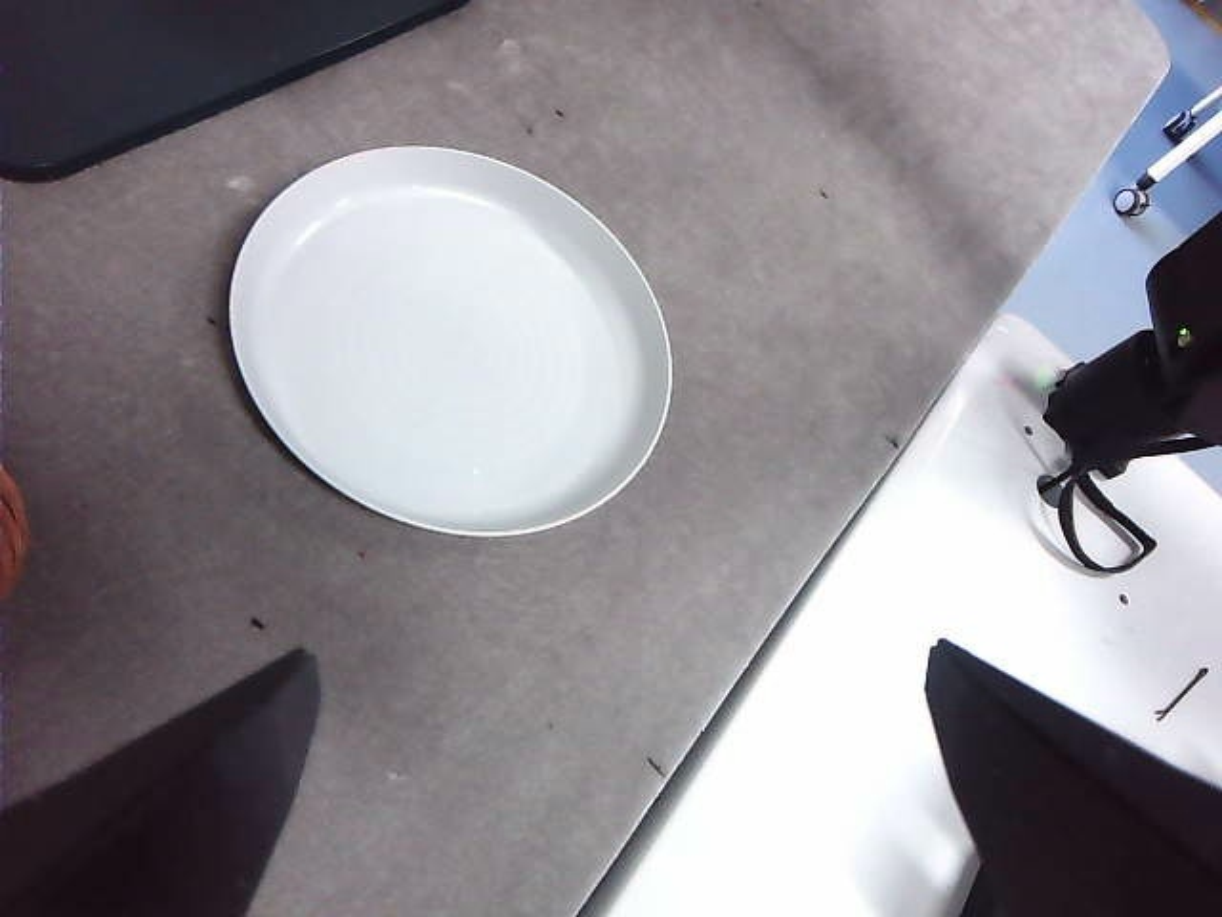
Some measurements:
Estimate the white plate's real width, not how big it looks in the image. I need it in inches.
7.5 inches

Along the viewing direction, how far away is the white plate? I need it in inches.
15.0 inches

